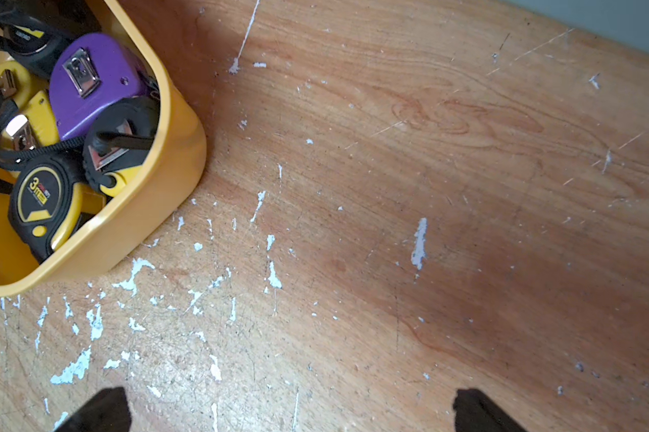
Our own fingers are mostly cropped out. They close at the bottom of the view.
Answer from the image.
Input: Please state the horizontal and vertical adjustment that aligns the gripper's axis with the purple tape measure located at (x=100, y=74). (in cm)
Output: Left: 12.7 centimetres; up: 6.5 centimetres.
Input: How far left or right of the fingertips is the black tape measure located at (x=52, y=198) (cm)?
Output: Left: 15.6 centimetres.
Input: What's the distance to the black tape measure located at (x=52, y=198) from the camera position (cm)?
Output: Around 21.8 centimetres.
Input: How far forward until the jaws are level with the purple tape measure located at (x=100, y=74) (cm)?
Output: Around 16.9 centimetres.
